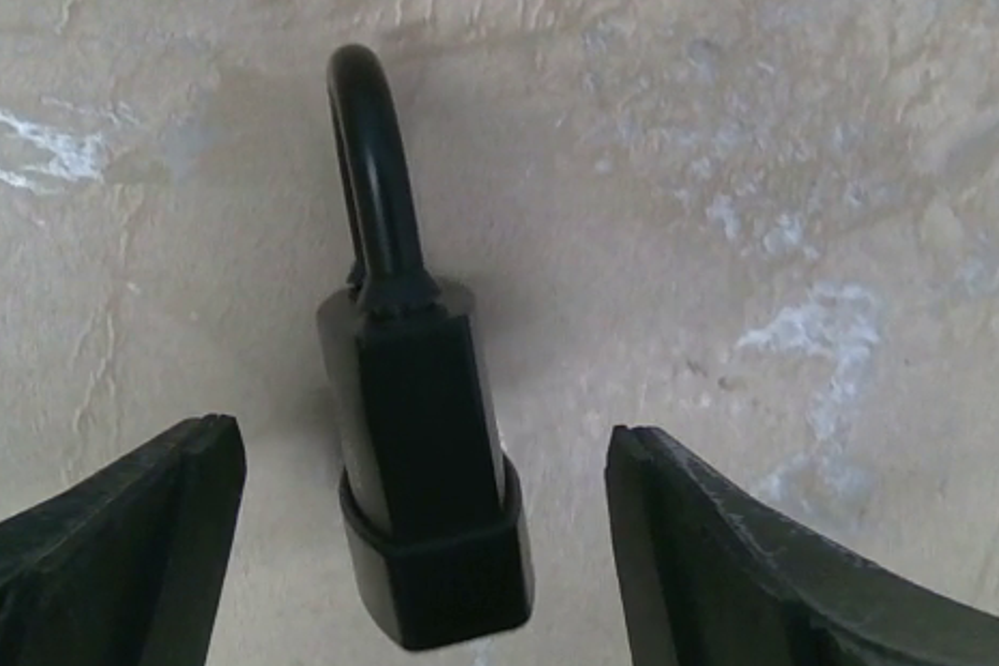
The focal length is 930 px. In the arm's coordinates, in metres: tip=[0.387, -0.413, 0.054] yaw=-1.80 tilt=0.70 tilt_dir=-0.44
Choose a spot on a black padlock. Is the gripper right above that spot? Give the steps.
Black padlock: pixel (415, 430)
Spot straight below the gripper: (422, 440)
Error right in the picture ≈ -0.004 m
Error up in the picture ≈ 0.007 m
Picture right, in the arm's axes = (cos(yaw), sin(yaw)) = (cos(-1.80), sin(-1.80)) = (-0.227, -0.974)
Picture up, in the arm's axes = (-sin(yaw), cos(yaw)) = (0.974, -0.227)
Move = error right × picture right + error up × picture up = -0.004 × (-0.227, -0.974) + 0.007 × (0.974, -0.227) = (0.008, 0.002) m
Goal = tip + move = (0.387, -0.413) + (0.008, 0.002) = (0.395, -0.411) m
Distance to move = √(0.008² + 0.002²) = 0.008 m
Lined up (within 0.02 m)? 0.008 < 0.02, so yes
